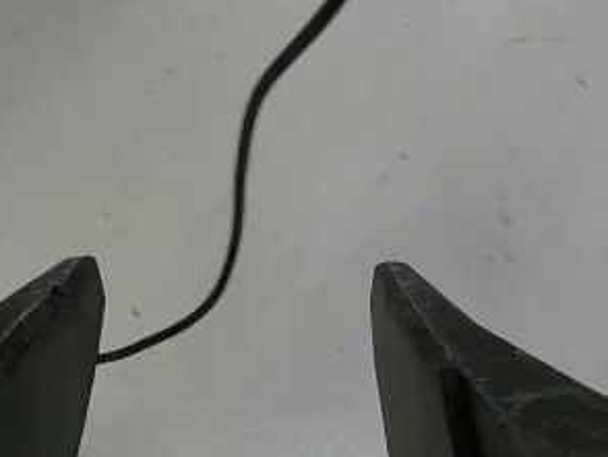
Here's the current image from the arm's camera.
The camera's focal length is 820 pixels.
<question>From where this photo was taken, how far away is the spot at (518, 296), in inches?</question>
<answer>12.4 inches</answer>
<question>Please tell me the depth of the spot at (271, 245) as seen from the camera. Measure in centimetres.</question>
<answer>28.6 centimetres</answer>
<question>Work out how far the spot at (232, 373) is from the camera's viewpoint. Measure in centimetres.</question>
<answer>25.9 centimetres</answer>
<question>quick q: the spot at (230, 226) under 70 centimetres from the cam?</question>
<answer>yes</answer>
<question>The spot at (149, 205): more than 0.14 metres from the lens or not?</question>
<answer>yes</answer>
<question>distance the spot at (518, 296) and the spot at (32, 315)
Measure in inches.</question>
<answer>9.2 inches</answer>
